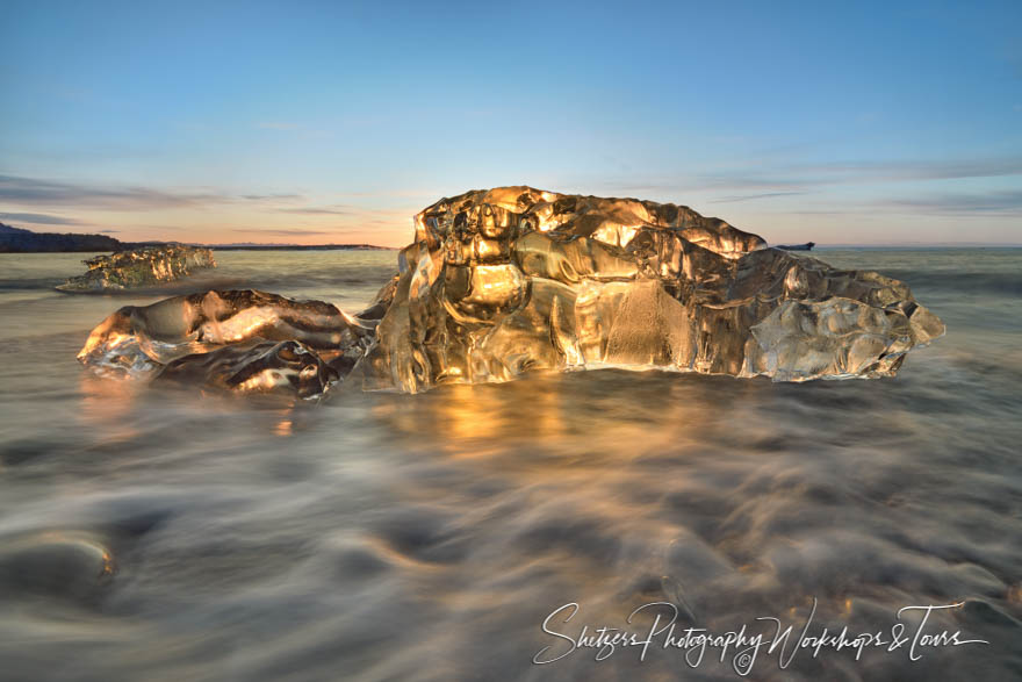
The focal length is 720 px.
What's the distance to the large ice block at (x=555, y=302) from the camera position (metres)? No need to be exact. 1.21 metres
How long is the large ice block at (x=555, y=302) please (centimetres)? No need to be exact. 145 centimetres
